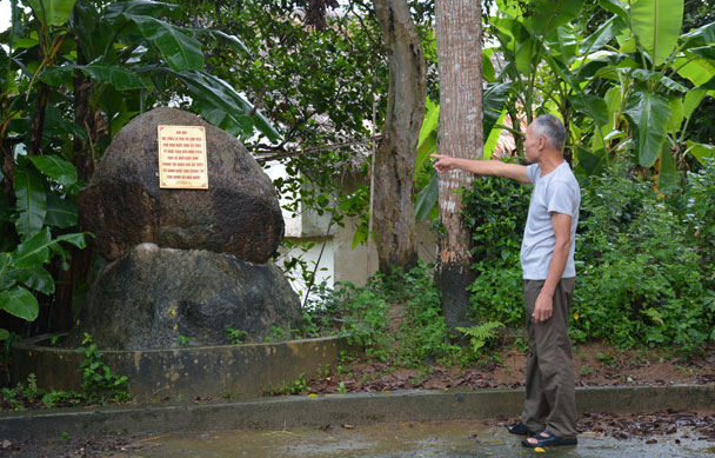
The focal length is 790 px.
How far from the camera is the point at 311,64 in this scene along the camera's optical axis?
9389mm

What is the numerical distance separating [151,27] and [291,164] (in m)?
3.19

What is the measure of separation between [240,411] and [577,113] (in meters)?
8.87

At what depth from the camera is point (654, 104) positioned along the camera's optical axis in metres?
9.02

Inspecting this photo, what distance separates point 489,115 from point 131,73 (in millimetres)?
4722

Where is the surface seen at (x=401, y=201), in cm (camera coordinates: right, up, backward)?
(50, 31, -900)

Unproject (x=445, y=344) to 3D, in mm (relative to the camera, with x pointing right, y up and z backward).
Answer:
(725, -954, -6553)

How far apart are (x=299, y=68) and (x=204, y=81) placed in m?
2.07

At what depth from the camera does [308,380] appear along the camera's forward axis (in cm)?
609

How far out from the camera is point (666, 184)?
949 centimetres

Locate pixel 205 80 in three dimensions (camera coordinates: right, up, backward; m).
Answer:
(-1.47, 1.43, -7.65)

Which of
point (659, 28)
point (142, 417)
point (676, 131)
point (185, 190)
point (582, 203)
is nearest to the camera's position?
point (142, 417)

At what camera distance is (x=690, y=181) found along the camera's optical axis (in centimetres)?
717

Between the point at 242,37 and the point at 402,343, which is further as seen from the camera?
the point at 242,37

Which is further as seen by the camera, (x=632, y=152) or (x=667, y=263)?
(x=632, y=152)

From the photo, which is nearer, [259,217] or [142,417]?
[142,417]

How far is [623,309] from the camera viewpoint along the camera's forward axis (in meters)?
6.79

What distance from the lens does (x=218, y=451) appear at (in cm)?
480

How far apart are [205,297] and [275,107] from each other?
4.74 meters

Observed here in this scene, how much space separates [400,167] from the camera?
8.94 metres

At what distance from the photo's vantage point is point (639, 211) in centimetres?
772

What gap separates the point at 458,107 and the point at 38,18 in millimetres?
3685

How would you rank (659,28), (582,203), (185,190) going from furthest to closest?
(659,28)
(582,203)
(185,190)
